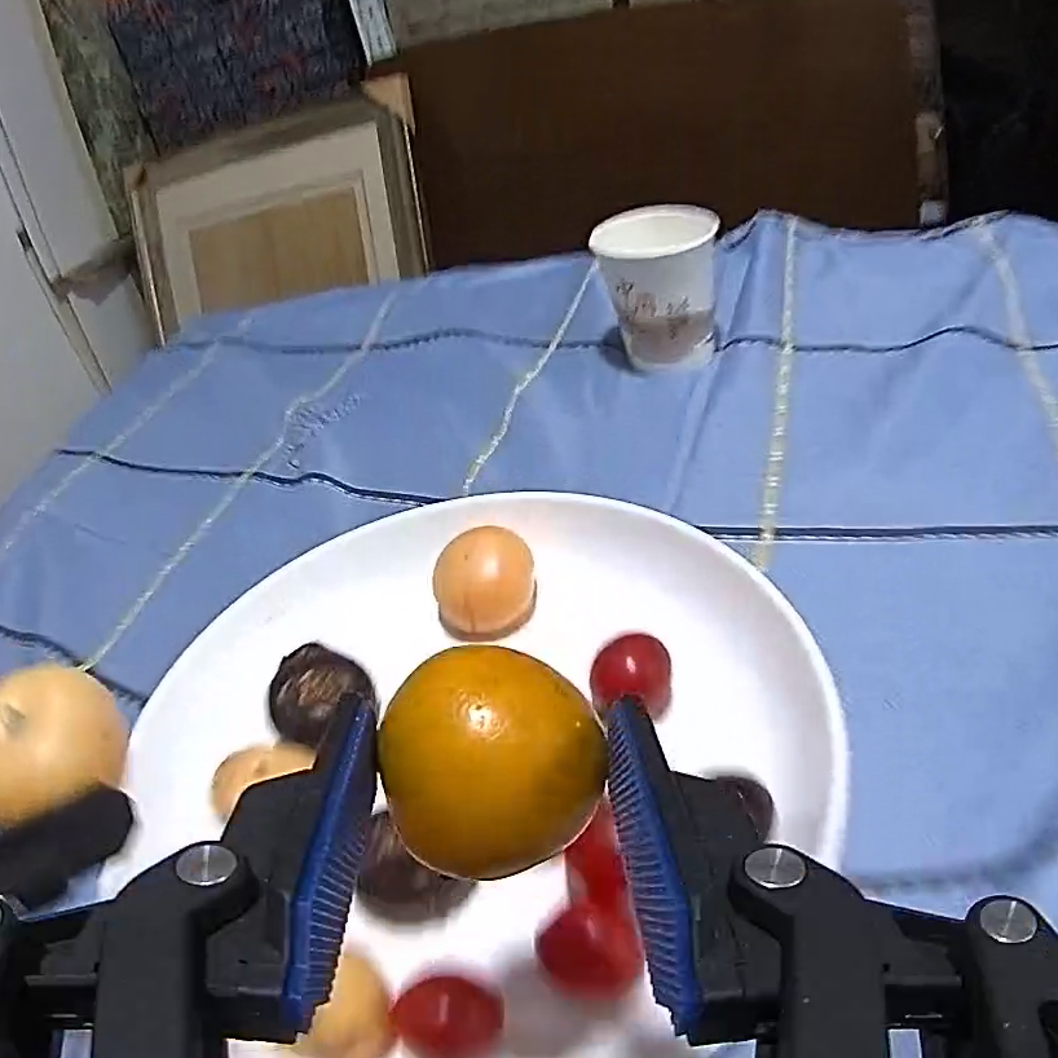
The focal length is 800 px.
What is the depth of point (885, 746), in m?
0.245
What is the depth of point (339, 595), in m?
0.339
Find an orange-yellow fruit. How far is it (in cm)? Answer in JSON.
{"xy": [492, 752], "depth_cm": 11.4}
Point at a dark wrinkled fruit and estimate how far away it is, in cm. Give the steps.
Location: (312, 675)
Edges: (272, 719), (360, 666)
Apparent size = √((360 - 272)² + (719 - 666)²) = 103 px
Physical size ≈ 3.9 cm
Depth = focal length · physical size / apparent size = 800 · 3.9 / 103 = 30.3 cm
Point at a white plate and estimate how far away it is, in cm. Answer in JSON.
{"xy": [758, 705], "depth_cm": 24.9}
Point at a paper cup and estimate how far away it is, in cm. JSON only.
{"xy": [651, 250], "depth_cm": 40.8}
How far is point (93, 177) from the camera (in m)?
1.406
